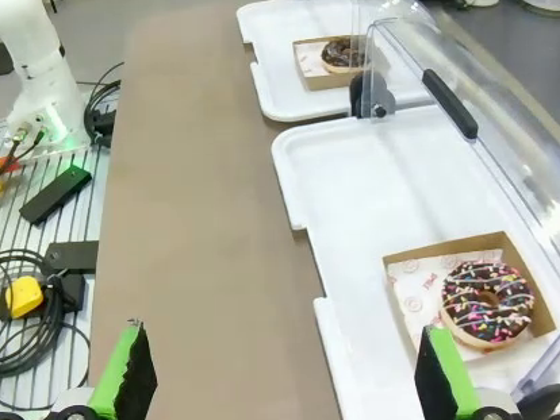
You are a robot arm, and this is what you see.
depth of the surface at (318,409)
It's about 42.0 cm away.

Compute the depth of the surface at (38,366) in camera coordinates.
The camera is 63.0 cm from the surface at (38,366).

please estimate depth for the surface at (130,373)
Depth: 11.7 cm.

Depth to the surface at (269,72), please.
I'd estimate 81.6 cm.

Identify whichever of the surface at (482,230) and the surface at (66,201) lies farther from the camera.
The surface at (66,201) is further.

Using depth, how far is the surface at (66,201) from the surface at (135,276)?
About 41.3 cm.

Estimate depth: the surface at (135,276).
Roughly 55.0 cm.

